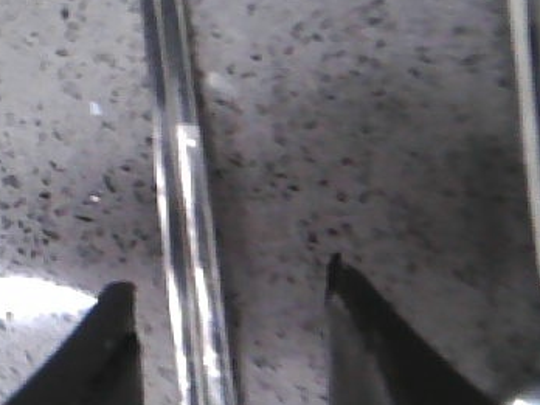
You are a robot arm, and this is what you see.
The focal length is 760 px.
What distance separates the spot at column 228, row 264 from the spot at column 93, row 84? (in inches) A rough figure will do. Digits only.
2
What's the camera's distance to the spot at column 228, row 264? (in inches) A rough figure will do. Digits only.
7
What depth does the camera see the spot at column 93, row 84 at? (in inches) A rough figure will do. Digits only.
6
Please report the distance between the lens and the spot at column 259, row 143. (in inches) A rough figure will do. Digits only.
7
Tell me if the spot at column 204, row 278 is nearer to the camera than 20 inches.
yes
